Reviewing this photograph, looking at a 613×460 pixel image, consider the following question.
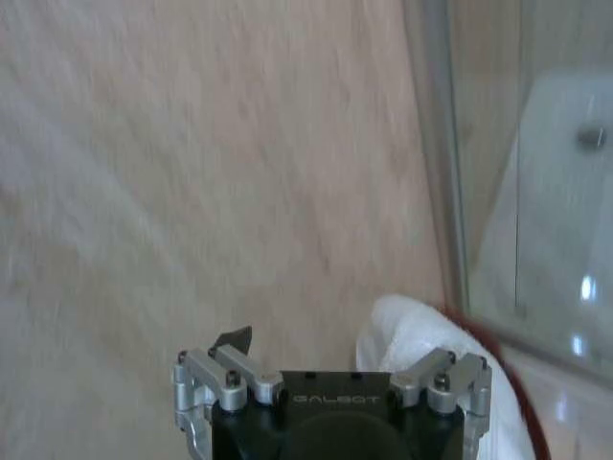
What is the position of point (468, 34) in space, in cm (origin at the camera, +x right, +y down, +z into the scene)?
(19.4, -18.0, 37.5)

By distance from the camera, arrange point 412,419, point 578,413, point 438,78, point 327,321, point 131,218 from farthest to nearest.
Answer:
point 578,413 → point 438,78 → point 327,321 → point 131,218 → point 412,419

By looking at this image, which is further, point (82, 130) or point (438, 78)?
point (438, 78)

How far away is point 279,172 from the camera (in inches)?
10.72

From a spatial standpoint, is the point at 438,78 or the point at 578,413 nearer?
the point at 438,78

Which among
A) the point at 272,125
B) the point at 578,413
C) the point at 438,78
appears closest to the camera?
the point at 272,125

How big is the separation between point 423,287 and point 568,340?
0.962ft

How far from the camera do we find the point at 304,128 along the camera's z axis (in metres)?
0.28

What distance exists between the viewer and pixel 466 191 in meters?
0.49

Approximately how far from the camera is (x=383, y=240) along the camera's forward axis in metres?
0.42

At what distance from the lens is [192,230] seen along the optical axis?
22.2 cm

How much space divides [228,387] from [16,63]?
0.494 ft

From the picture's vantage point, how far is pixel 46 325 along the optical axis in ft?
0.56

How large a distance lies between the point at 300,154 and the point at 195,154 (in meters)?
0.10

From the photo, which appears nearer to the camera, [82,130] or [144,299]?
[82,130]

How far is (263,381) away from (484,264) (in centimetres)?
56.3

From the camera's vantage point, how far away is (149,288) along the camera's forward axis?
20.6cm

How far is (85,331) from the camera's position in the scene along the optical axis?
18.3 centimetres

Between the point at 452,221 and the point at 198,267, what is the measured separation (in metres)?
0.43

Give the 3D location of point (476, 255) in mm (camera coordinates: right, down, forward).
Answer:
(302, 31, 559)

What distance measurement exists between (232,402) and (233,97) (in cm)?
17.0

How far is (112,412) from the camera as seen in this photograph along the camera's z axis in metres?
0.20

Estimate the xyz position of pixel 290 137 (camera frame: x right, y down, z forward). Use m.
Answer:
(-0.016, -0.063, 0.275)
